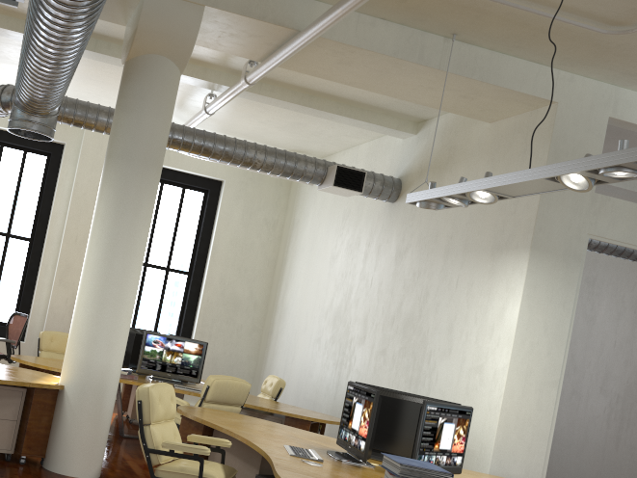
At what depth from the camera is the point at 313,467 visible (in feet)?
18.0

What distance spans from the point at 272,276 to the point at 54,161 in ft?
13.6

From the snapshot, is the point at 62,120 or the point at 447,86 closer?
the point at 447,86

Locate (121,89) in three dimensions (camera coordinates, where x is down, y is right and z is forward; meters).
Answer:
(-1.33, -1.72, 7.43)

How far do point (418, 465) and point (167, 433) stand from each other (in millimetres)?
1944

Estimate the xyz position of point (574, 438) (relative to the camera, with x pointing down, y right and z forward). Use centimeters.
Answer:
(315, 395, 1432)

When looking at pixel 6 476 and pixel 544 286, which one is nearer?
pixel 6 476

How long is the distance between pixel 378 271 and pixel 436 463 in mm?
5027

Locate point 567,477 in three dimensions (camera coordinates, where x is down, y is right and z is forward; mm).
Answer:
(3766, 3829, 14256)

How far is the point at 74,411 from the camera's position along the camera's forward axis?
699 centimetres

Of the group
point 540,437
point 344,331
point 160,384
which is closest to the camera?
point 160,384

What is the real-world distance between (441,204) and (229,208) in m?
7.31

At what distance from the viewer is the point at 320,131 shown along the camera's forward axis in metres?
12.2

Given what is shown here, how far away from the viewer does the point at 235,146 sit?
33.6 ft

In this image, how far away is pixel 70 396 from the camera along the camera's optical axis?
7.01 m

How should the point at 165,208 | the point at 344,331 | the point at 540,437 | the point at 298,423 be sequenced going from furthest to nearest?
the point at 165,208
the point at 344,331
the point at 298,423
the point at 540,437

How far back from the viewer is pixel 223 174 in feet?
47.4

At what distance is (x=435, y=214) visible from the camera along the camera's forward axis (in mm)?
10105

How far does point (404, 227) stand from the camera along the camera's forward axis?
1072 cm

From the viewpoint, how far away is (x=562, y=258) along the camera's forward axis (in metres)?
8.46

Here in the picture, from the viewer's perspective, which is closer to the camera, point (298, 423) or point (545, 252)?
point (545, 252)

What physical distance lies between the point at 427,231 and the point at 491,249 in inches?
53.7

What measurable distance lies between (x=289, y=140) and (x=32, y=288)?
475 centimetres
